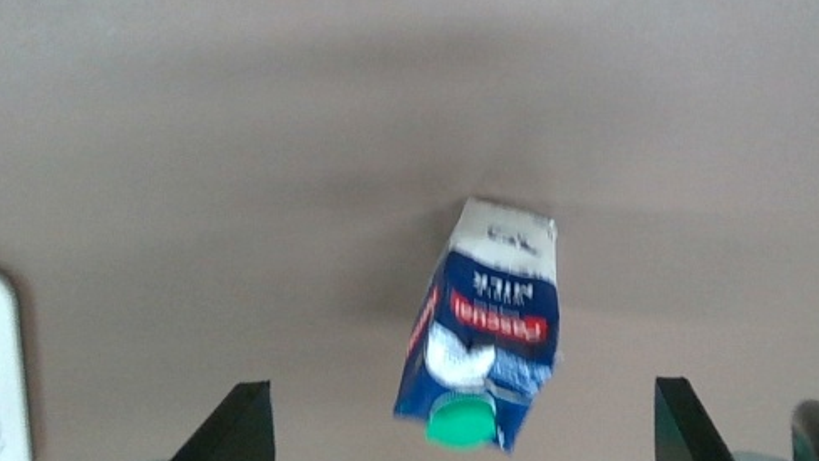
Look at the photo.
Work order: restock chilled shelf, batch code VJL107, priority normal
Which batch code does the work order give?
Batch code VJL107
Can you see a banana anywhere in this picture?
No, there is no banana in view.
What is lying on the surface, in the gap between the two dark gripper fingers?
A blue and white milk carton with a green cap is lying between them.
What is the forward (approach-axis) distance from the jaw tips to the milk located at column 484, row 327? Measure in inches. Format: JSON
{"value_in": 7.1}
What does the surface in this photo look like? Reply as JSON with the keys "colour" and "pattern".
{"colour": "greyish beige", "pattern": "plain"}
